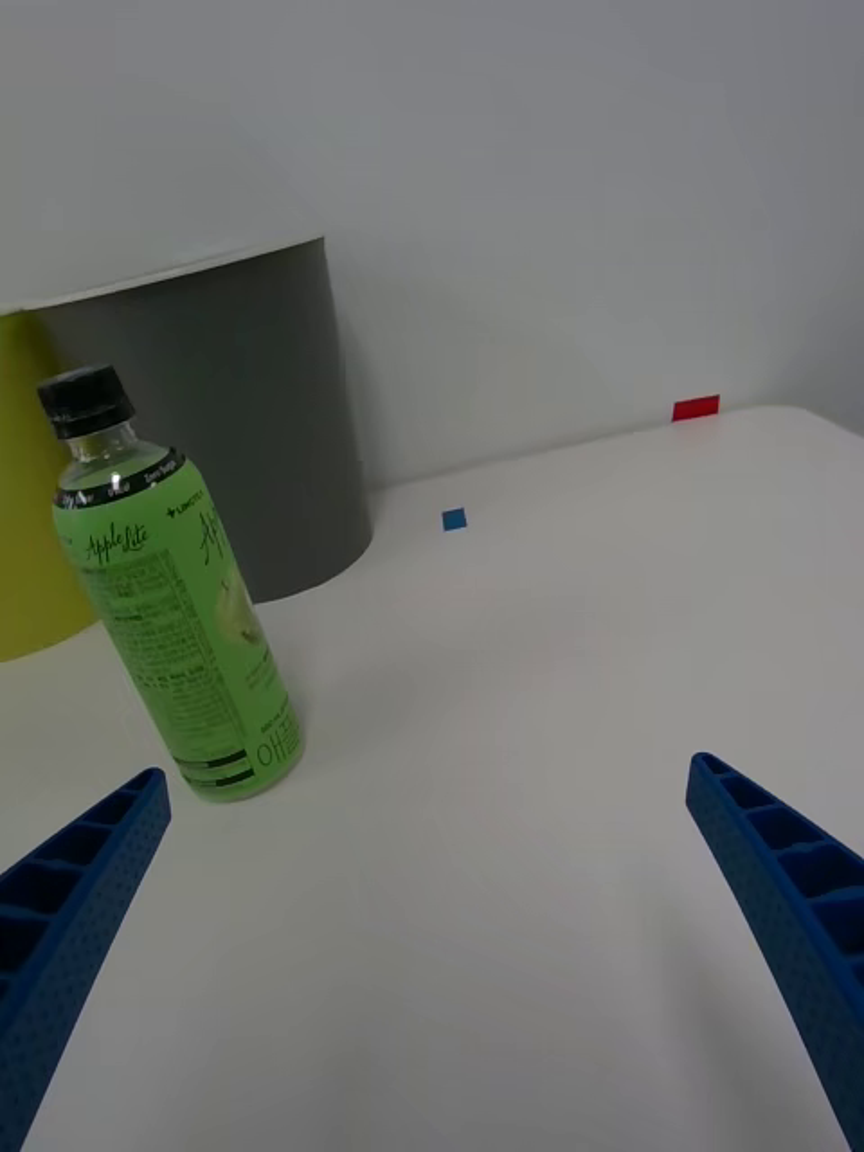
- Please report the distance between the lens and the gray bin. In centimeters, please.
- About 45.3 cm
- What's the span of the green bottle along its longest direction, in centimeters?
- About 20.6 cm
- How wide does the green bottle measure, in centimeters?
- About 6.1 cm
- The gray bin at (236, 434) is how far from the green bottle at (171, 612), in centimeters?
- About 19.3 cm
